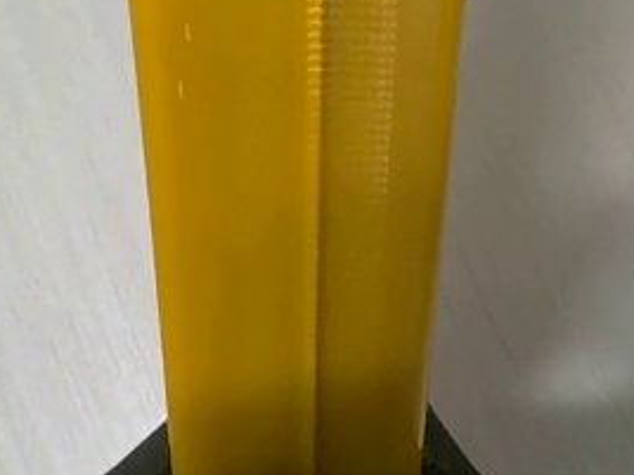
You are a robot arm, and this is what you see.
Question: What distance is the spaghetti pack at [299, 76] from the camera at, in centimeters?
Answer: 8.1

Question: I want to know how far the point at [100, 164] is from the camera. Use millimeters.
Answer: 215

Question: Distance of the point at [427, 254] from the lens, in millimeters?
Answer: 91

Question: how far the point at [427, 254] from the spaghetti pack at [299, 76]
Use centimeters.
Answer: 2.2

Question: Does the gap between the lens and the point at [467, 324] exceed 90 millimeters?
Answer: yes

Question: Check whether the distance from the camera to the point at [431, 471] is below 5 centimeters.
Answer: no

